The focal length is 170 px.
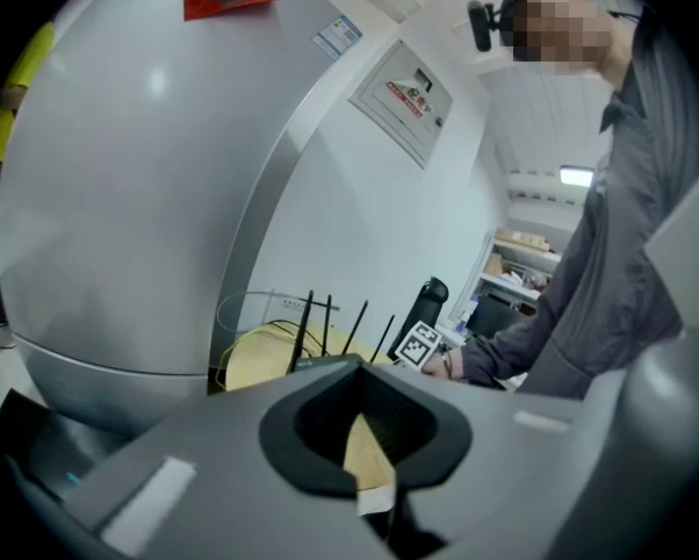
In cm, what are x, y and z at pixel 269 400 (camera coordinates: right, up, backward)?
(-3.3, -5.0, -6.1)

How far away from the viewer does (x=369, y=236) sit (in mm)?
719

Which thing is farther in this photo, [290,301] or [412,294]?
[412,294]

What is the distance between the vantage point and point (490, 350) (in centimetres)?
29.5

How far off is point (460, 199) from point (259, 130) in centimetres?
107.1

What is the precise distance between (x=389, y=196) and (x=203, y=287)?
71.0cm

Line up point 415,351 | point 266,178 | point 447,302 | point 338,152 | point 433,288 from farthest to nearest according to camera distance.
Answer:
point 447,302 > point 433,288 > point 266,178 > point 338,152 > point 415,351

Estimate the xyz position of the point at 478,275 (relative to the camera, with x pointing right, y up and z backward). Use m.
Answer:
(1.353, 0.047, -1.577)

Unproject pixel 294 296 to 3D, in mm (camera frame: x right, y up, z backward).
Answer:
(-217, -66, -671)

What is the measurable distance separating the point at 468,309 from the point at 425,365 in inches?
57.91

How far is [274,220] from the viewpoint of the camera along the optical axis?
0.550 m

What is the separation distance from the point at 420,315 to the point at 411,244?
647 mm

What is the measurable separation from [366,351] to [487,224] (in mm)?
1806

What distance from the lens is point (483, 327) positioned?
4.231 feet

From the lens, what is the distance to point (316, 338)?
615 mm

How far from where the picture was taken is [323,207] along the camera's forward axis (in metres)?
0.601

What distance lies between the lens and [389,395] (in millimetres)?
76

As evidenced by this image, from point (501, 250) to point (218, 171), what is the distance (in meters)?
2.210

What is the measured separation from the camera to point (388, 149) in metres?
0.613

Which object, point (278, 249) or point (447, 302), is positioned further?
point (447, 302)

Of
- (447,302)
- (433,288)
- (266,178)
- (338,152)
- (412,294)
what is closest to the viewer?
(338,152)

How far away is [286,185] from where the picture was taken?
20.73 inches

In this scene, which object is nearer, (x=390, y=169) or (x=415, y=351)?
(x=415, y=351)
